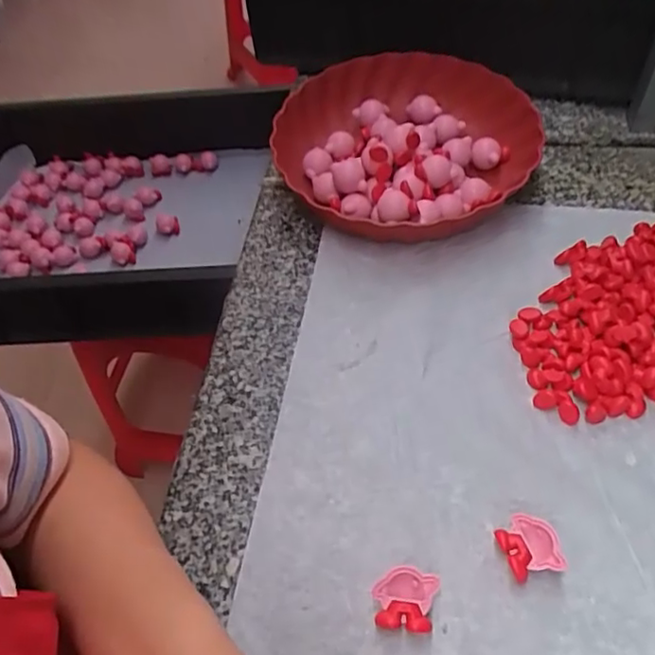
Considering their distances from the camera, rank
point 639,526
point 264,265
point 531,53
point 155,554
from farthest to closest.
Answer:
1. point 531,53
2. point 264,265
3. point 639,526
4. point 155,554

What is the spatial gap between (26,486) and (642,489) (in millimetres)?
364

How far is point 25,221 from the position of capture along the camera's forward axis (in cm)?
94.5

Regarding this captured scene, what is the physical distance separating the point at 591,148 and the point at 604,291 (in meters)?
0.21

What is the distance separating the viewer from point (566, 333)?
0.44 meters

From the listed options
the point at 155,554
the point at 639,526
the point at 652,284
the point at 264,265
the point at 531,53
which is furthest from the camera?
the point at 531,53

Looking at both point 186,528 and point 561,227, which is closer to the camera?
point 186,528

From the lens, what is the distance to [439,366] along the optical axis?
0.44 metres

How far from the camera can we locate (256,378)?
0.45 meters

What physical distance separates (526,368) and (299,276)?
0.20 meters

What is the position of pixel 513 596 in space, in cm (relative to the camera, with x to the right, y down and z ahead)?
(11.0, 15.9, 34.8)

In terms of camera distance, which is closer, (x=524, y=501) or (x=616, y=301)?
(x=524, y=501)

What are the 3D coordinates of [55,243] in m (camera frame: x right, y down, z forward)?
(-0.412, -0.127, 0.893)

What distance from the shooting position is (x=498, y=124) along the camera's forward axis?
1.956ft

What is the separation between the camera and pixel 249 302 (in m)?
0.50

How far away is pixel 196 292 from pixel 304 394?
315mm

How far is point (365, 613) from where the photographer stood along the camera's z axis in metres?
0.34

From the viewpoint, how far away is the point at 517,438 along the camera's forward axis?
15.93 inches

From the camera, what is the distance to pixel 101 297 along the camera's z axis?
71.4 cm

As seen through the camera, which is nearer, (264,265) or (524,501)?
(524,501)

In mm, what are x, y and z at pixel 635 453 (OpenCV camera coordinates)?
(206, 85, 394)

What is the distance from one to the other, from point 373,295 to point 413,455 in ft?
0.48

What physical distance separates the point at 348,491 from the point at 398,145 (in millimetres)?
325
